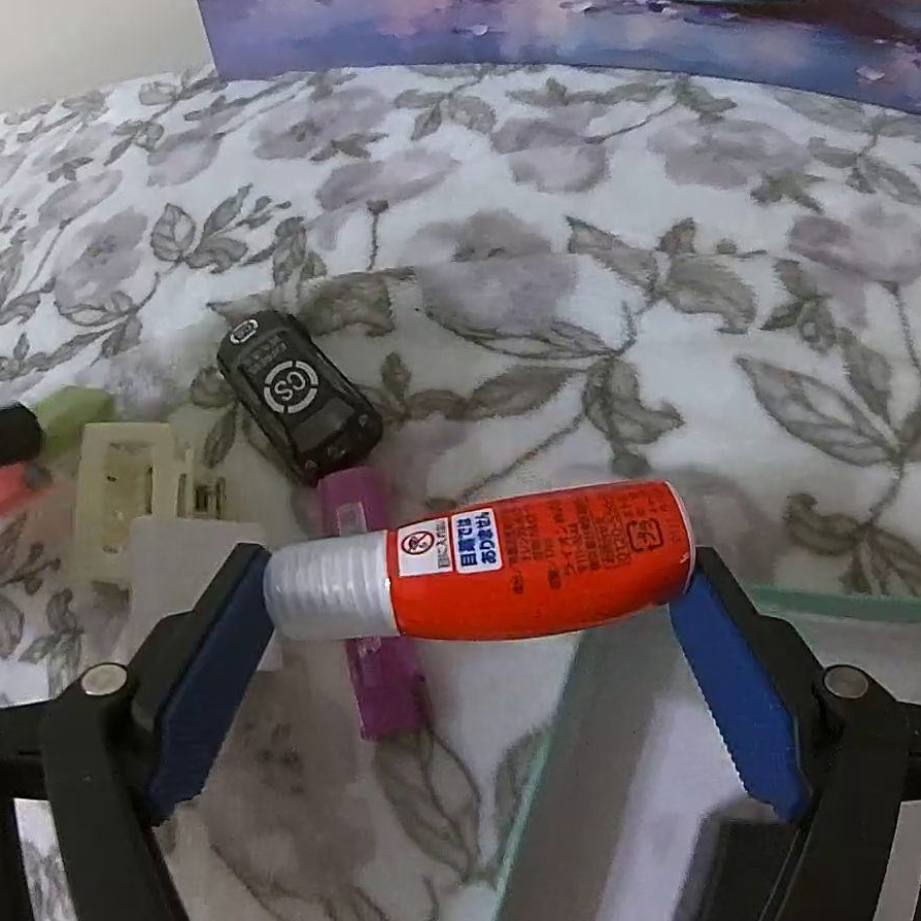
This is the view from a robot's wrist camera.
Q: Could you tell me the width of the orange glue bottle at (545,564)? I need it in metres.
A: 0.023 metres
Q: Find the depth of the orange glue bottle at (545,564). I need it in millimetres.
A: 101 millimetres
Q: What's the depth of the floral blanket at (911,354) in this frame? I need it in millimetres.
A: 191 millimetres
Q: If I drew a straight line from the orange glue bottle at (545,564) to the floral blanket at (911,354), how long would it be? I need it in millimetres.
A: 179 millimetres
